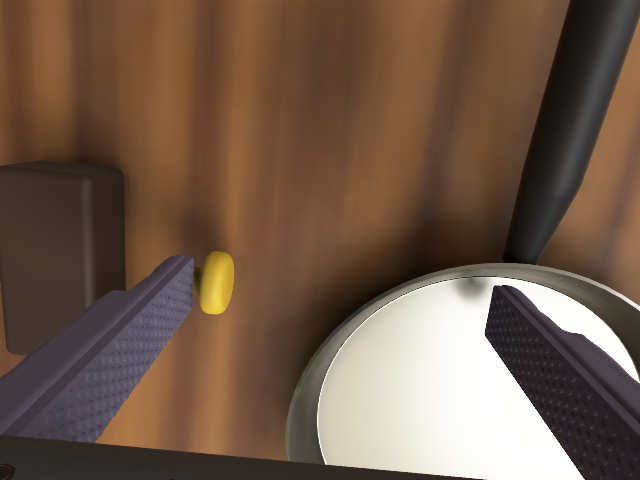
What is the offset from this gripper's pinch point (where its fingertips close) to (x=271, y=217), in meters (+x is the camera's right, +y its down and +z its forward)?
(-0.032, -0.035, 0.021)

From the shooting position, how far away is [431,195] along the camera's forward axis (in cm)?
21.9

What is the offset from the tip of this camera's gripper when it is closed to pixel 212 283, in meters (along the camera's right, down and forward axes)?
(-0.054, -0.006, -0.008)

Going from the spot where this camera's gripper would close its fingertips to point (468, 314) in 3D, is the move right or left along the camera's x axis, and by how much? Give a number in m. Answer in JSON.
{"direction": "right", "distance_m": 0.062}

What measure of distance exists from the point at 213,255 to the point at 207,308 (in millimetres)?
23

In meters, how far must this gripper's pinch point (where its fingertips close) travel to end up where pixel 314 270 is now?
0.030

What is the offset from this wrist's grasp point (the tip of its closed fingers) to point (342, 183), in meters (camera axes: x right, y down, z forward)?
(0.001, -0.051, 0.014)

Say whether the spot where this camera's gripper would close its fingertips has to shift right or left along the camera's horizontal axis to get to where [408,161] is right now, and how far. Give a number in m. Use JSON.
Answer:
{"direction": "right", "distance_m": 0.031}

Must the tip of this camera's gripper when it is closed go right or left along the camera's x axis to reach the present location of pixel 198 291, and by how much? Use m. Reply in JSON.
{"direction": "left", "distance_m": 0.061}

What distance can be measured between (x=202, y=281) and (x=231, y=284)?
0.022 meters

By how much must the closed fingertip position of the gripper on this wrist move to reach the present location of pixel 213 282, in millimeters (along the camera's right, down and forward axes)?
(-54, -7, -8)

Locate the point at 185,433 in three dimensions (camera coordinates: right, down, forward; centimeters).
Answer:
(-7.5, 10.7, 26.2)

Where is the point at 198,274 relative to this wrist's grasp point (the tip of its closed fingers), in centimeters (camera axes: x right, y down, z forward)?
(-6.2, -1.0, 0.0)

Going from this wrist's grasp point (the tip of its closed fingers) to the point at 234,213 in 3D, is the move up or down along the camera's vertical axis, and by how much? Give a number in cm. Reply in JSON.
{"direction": "up", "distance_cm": 3.7}

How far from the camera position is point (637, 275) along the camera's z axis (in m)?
0.222

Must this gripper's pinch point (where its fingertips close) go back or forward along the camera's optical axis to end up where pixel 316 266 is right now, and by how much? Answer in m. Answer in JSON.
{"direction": "forward", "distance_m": 0.026}

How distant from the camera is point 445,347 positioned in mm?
232

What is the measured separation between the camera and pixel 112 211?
0.713 ft

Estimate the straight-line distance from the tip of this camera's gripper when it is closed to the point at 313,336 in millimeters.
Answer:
45

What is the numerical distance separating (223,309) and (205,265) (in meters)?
0.022
